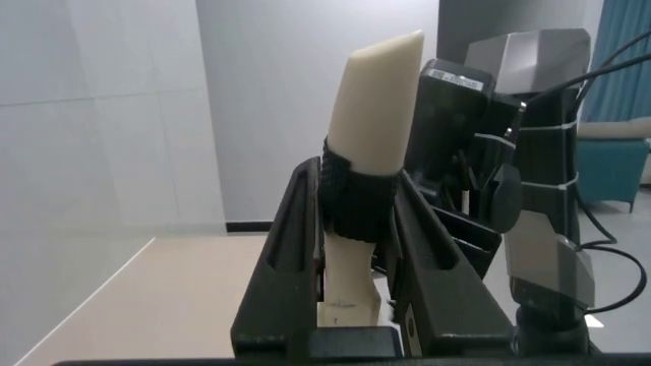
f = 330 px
- the surface at (532, 322) ↔ the surface at (533, 304) distance (centimetres): 3
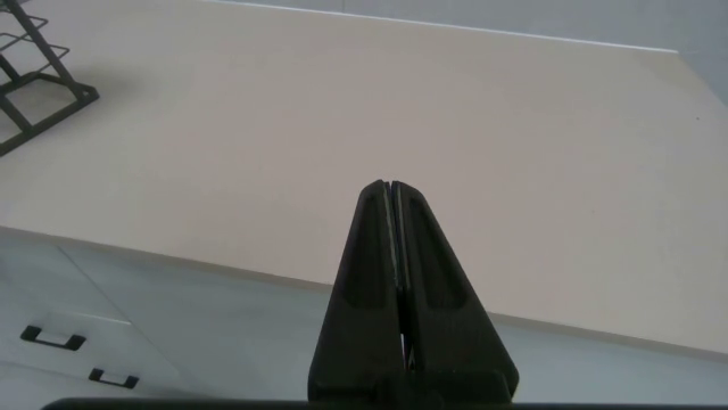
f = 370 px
- the surface at (123, 298) ↔ the surface at (356, 42) distance (centimetres): 54
